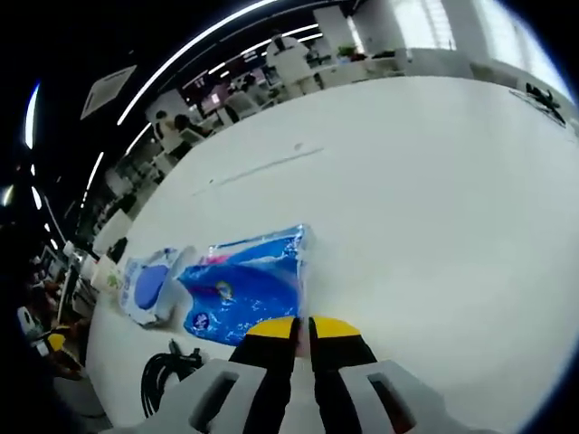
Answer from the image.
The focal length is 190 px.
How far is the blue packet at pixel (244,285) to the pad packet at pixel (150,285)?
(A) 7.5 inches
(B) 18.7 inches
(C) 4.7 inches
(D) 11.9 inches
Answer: (A)
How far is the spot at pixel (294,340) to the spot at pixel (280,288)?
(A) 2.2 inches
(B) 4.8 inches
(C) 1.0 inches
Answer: (A)
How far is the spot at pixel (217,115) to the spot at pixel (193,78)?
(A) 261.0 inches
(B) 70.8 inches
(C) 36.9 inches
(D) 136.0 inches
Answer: (C)
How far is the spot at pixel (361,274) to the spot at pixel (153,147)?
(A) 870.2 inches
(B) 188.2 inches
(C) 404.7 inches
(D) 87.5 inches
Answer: (B)
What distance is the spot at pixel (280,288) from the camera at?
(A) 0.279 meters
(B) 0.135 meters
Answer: (B)
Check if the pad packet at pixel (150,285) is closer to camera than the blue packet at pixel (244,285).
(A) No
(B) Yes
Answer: (A)
